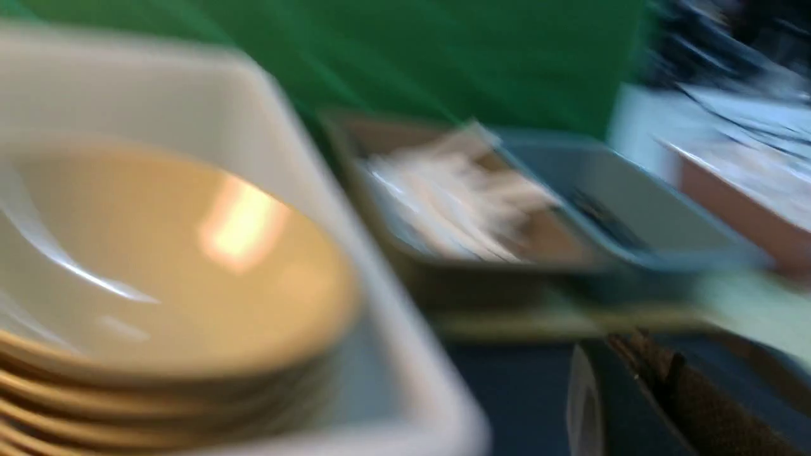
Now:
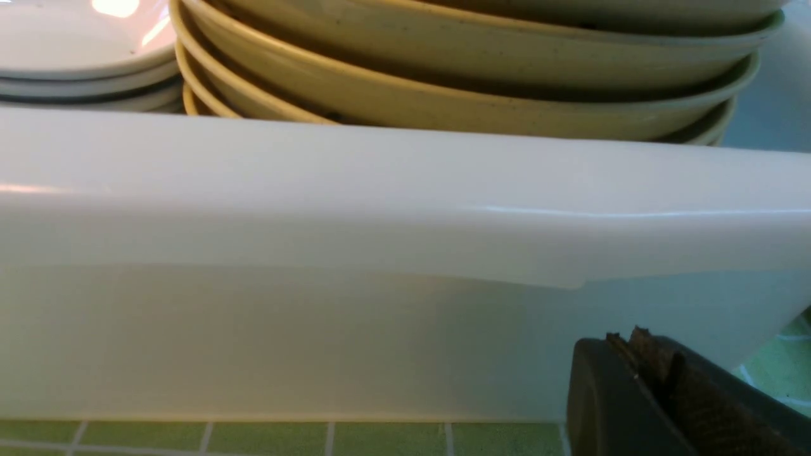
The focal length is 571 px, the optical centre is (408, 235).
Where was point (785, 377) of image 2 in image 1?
out of view
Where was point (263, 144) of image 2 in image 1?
out of view
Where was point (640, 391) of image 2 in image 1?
on the gripper
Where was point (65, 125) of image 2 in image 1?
out of view
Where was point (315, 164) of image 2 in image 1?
out of view
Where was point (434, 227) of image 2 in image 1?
out of view
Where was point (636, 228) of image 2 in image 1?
out of view
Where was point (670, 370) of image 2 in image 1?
on the gripper
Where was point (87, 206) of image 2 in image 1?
out of view
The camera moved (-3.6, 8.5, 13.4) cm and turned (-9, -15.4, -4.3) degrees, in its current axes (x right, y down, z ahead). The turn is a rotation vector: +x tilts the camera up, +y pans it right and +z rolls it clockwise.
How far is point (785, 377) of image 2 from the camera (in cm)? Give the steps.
Match in image 1: out of view, so can't triangulate
Estimated depth ≈ 26.5 cm
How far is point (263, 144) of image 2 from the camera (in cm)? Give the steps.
Match in image 1: out of view, so can't triangulate
Estimated depth ≈ 13.6 cm
